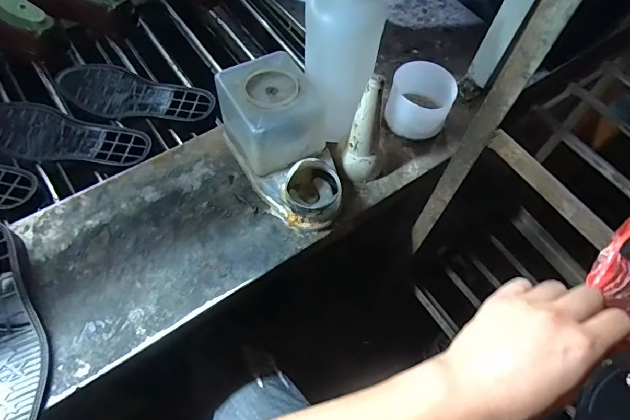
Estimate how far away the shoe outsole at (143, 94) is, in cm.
66.0
